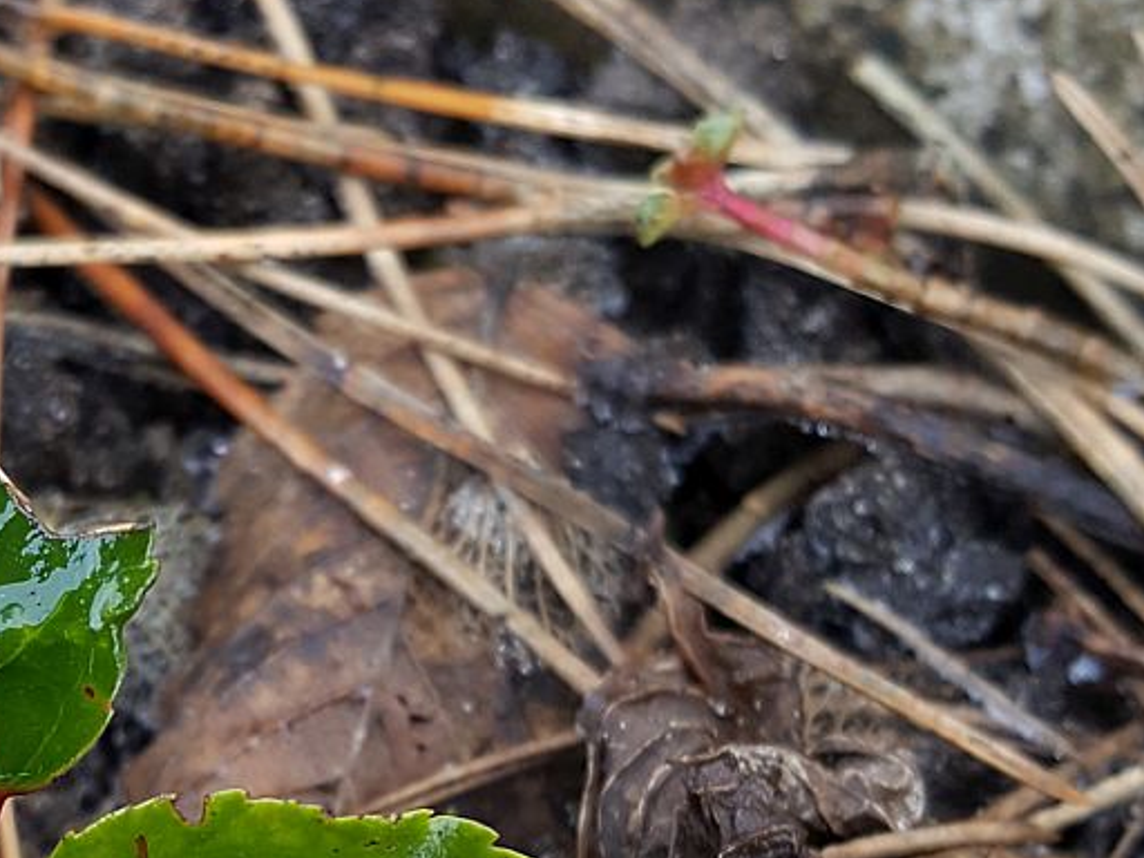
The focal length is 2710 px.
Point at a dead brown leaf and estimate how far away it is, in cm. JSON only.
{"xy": [358, 606], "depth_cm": 19.1}
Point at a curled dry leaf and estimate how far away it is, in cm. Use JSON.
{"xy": [733, 801], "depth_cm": 16.8}
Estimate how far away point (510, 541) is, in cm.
19.4
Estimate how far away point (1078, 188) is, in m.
0.206
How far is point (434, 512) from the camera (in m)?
0.196
